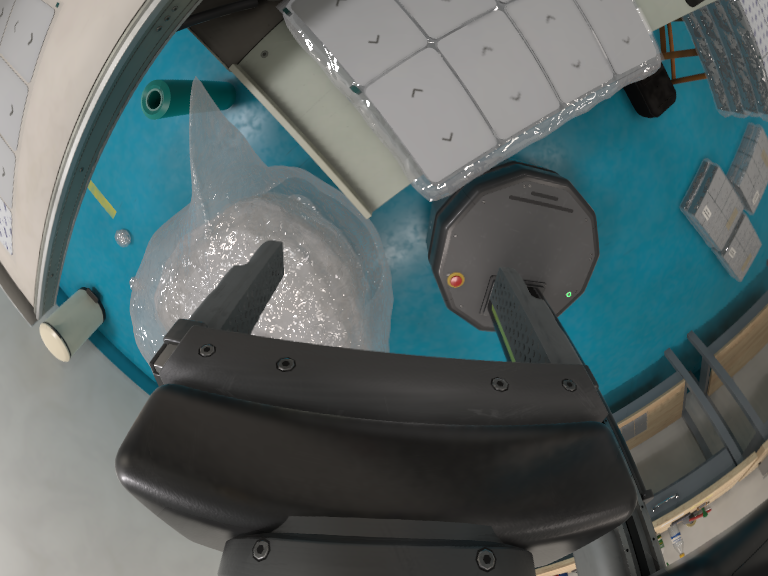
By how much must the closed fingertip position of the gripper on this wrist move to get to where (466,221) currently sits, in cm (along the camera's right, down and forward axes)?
(20.5, -15.8, 62.1)

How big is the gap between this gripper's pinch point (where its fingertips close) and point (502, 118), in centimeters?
24.1

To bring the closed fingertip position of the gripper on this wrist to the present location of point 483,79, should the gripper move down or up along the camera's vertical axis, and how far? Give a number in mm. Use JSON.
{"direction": "up", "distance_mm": 201}

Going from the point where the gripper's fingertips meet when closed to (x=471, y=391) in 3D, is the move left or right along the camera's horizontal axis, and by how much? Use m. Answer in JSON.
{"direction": "right", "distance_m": 0.017}

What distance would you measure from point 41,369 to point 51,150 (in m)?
1.80

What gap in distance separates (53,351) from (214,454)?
194.4 centimetres

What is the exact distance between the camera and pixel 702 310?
120.8 centimetres

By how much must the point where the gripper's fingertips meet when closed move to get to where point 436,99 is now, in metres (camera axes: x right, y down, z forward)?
(0.049, -0.180, 0.120)

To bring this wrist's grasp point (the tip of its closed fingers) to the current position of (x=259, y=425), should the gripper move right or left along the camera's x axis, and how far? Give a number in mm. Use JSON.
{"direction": "left", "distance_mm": 27}

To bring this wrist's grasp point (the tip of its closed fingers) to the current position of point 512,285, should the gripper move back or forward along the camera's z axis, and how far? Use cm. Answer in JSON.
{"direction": "back", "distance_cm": 2.0}

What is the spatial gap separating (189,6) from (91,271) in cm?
173.9

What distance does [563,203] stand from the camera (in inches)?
29.16

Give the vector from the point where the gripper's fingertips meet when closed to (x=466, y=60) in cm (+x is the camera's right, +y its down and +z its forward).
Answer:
(7.9, -21.8, 9.6)

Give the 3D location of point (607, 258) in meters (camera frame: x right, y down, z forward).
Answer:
(0.907, -0.120, 1.092)

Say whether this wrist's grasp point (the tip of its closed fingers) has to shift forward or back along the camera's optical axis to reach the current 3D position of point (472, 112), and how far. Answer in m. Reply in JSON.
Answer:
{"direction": "forward", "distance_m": 0.125}

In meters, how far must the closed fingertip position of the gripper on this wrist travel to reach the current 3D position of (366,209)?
0.21

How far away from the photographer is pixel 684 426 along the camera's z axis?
1330mm

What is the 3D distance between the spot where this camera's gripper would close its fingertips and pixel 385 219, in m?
0.92

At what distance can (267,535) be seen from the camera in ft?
0.12

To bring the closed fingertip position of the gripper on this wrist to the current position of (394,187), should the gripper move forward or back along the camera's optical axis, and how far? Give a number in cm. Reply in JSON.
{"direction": "forward", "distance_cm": 19.2}
